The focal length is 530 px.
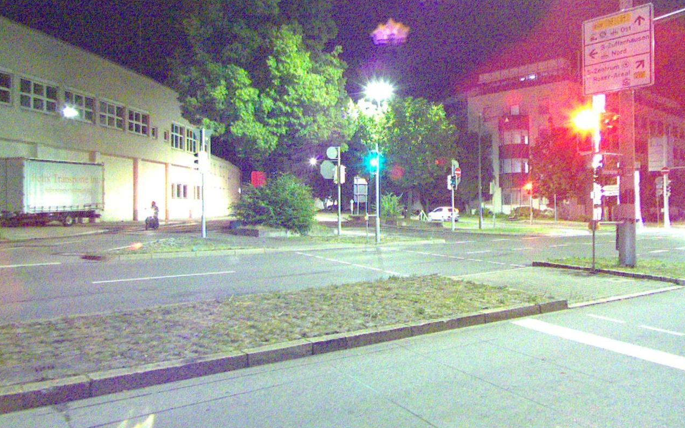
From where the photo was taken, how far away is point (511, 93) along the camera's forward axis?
71.4 metres

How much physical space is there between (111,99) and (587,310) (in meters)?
38.6

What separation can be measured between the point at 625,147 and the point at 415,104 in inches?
2127

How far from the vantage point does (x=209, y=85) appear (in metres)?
23.5

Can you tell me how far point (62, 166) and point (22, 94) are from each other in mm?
11524

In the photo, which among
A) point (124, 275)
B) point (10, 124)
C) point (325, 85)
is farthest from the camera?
point (10, 124)

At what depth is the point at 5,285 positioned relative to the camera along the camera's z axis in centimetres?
820

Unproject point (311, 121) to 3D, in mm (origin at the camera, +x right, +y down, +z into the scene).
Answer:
(-1389, -3922, 23256)

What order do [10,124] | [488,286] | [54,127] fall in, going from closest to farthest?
[488,286] → [10,124] → [54,127]

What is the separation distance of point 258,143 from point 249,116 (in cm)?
147

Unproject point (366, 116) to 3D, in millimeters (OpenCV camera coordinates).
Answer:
(2039, -8251, 47260)

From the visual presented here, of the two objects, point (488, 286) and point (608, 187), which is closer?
point (488, 286)

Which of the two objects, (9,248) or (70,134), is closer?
(9,248)

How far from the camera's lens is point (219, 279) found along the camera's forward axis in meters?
9.58

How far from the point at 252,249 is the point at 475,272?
22.8 ft

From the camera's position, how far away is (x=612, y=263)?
41.3 ft

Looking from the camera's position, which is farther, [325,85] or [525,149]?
[525,149]

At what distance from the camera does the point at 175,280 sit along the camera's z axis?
9.19m

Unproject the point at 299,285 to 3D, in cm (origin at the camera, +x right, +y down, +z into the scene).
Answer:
(-66, 103, 798)

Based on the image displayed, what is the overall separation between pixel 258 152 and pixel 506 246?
1038 cm

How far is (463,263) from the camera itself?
13.4 metres

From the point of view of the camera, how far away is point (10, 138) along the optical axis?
2968 cm

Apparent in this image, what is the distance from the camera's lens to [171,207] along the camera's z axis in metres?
49.2
